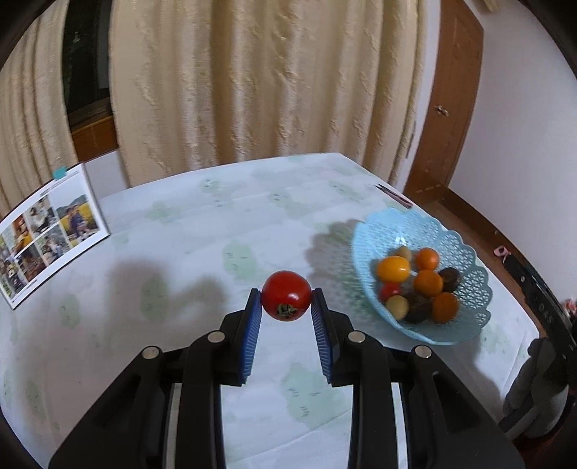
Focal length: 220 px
**Which way should the camera pan to bring the yellow-orange tomato near (x=393, y=269) to the middle of the frame: left or right?**
right

**If the dark brown fruit near (x=451, y=276) had been mistakenly moved to exactly where the red cherry tomato near (x=285, y=295) is, which way would it need to go back in the image, left or right?**
right

**Tallying items from right to left across the image, does the yellow-orange tomato near (x=393, y=269) get tallied before the red cherry tomato near (x=285, y=295)?**
yes

